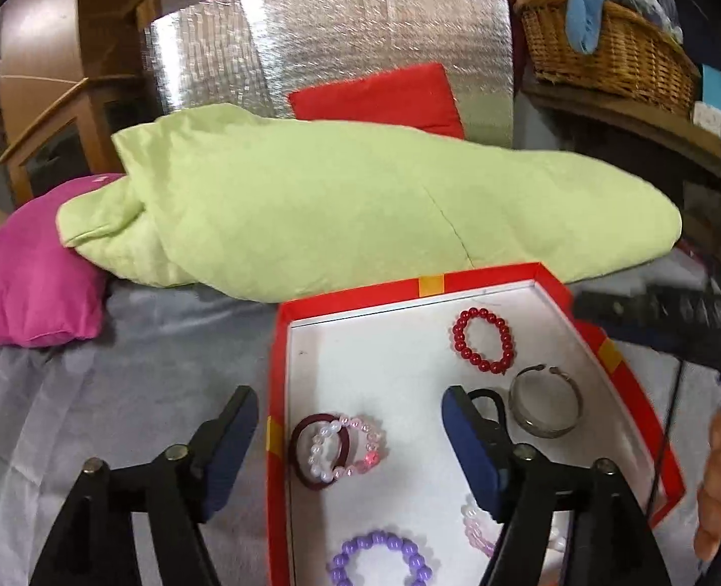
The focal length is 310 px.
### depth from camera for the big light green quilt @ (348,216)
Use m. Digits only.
0.258

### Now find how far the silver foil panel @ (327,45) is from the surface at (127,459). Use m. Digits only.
0.893

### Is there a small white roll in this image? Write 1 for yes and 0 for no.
0

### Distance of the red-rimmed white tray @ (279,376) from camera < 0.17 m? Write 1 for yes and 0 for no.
0

